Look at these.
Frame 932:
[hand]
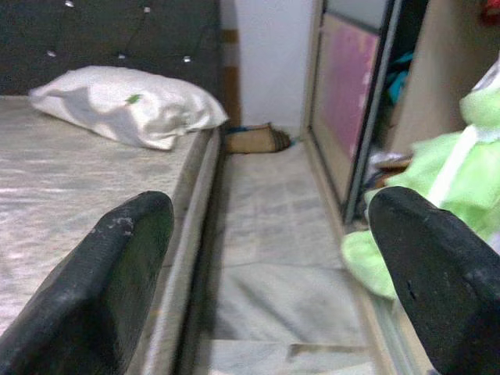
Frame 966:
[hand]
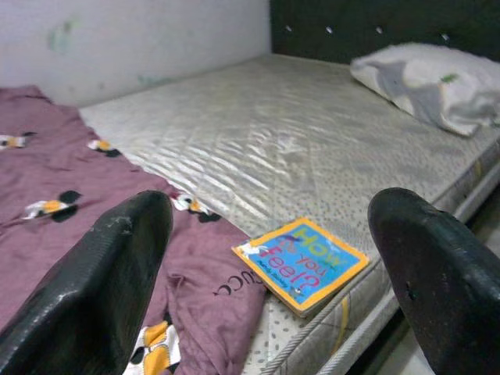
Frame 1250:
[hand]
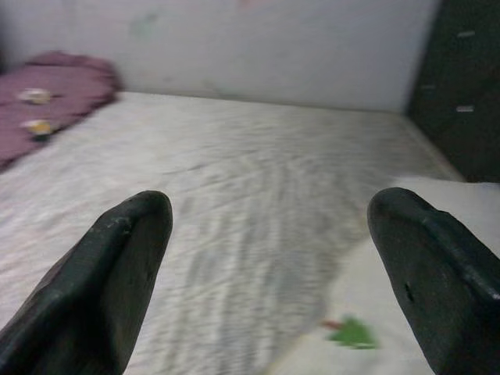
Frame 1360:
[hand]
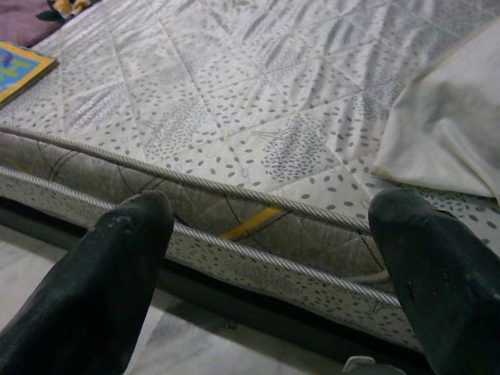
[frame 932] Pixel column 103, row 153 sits 0.897 meters from the camera.
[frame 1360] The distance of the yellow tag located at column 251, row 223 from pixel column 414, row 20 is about 0.452 meters.
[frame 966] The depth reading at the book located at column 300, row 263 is 0.518 meters.
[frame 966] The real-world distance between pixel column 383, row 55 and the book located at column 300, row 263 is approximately 1.029 meters.
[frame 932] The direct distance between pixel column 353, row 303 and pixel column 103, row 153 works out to 0.847 meters.
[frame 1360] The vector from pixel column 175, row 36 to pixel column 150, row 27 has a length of 0.075 meters.
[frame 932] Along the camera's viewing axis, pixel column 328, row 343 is 0.843 meters out.
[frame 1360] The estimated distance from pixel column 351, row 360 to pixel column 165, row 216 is 0.461 meters.
